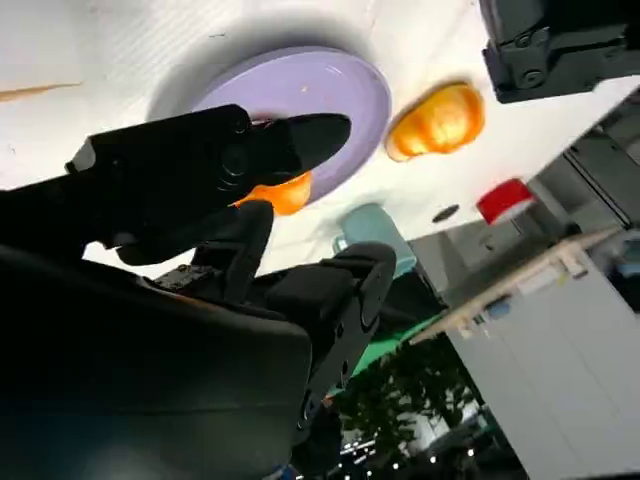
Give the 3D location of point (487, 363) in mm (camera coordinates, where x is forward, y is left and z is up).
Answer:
(2416, -1035, -743)

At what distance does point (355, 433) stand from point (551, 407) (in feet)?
8.08

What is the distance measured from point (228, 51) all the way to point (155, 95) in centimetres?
5.4

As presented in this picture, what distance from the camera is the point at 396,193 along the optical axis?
547 mm

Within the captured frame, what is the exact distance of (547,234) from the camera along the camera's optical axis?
1.89 meters

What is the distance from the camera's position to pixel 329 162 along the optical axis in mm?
388

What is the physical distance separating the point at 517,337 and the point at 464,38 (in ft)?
7.38

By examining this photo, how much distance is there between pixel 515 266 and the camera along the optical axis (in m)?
1.95

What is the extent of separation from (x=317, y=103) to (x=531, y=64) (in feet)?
0.66

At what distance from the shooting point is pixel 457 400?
146.42 inches

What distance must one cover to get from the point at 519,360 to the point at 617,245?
0.81 meters

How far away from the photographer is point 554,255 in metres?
1.74

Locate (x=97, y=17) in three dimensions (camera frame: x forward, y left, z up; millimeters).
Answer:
(196, 113, 115)

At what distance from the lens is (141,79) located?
235 mm

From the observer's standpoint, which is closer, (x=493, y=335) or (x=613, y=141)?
(x=613, y=141)

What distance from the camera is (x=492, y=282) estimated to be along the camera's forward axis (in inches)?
78.75

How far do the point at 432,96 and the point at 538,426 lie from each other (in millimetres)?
2496

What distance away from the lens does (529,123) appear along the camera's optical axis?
54.2 centimetres

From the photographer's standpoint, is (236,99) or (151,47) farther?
(236,99)

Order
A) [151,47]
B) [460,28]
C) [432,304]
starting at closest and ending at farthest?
[151,47]
[460,28]
[432,304]

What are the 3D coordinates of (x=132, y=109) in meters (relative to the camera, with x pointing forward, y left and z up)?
(0.250, 0.121, 0.086)

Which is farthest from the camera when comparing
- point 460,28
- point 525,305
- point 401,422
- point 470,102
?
point 401,422

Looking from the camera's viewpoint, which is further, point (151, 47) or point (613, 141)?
point (613, 141)
